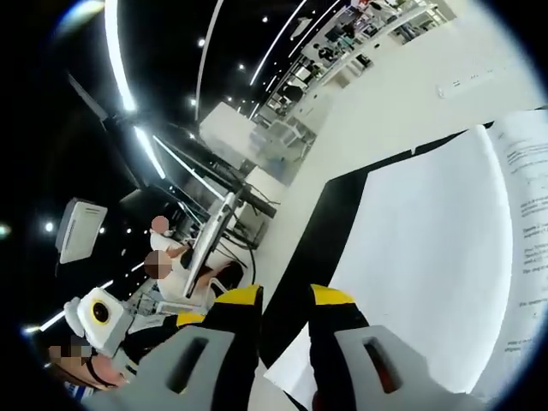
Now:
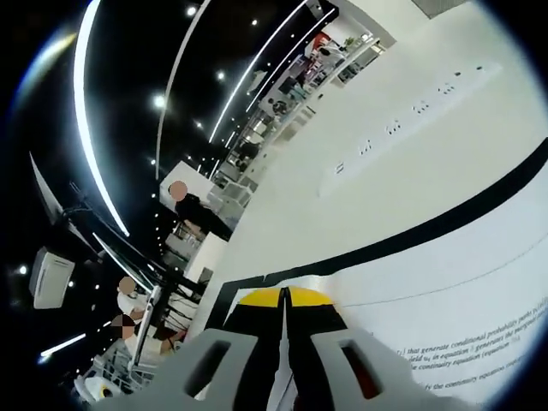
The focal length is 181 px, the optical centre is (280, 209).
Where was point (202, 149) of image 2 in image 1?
[243, 91]
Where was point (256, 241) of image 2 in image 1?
[371, 136]
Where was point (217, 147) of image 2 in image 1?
[258, 90]
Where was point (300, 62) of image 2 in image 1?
[348, 12]
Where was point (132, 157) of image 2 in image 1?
[172, 97]
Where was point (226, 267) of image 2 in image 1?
[322, 169]
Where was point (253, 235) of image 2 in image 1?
[361, 134]
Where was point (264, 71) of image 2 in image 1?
[308, 18]
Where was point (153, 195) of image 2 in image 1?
[192, 136]
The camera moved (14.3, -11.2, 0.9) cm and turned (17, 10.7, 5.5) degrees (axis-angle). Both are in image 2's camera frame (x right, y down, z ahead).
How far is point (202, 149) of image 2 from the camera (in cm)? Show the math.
Same point in image 1: (243, 91)
Lens distortion: too large to triangulate
Estimated depth ≈ 458.8 cm
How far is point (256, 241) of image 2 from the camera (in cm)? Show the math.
Same point in image 1: (371, 136)
Lens distortion: too large to triangulate
Estimated depth ≈ 32.6 cm
